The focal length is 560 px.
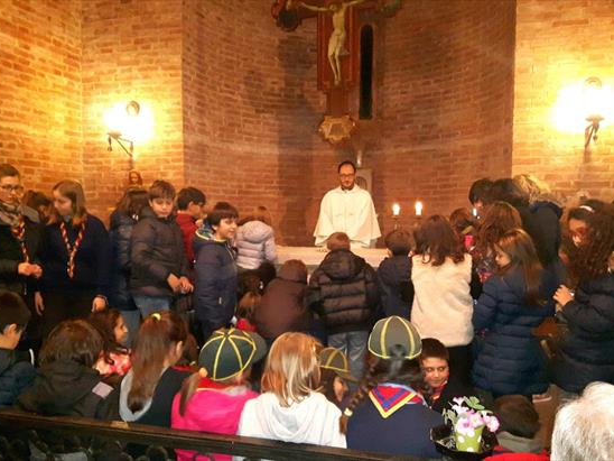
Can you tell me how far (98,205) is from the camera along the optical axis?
8453mm

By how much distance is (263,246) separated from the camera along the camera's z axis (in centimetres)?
521

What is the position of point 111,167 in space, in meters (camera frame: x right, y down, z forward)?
(-2.92, -0.94, 8.32)

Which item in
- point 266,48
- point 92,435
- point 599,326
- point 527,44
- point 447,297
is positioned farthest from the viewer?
point 266,48

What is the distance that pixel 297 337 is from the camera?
8.52 feet

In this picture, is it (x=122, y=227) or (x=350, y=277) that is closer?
(x=350, y=277)

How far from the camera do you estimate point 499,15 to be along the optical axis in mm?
8303

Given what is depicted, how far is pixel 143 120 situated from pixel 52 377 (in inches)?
239

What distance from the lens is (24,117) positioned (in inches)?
292

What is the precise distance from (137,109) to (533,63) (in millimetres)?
5428

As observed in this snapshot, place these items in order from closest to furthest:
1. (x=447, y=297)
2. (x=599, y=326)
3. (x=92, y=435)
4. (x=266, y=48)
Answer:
(x=92, y=435) < (x=599, y=326) < (x=447, y=297) < (x=266, y=48)

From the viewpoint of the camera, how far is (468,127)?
30.2ft

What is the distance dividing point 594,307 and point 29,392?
300cm

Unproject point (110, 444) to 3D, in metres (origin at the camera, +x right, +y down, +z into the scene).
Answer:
(-0.90, 0.97, 2.53)

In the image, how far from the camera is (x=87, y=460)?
8.48 ft

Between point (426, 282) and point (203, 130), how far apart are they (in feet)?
18.7

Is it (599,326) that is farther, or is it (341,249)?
(341,249)

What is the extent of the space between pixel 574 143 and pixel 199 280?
5.05 metres

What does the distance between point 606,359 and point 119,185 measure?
22.7 feet

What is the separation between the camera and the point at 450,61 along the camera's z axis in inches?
373

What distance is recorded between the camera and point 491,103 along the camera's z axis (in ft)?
28.3

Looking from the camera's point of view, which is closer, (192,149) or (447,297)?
(447,297)

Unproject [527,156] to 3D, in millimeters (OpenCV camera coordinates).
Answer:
(2791, -938, 7111)
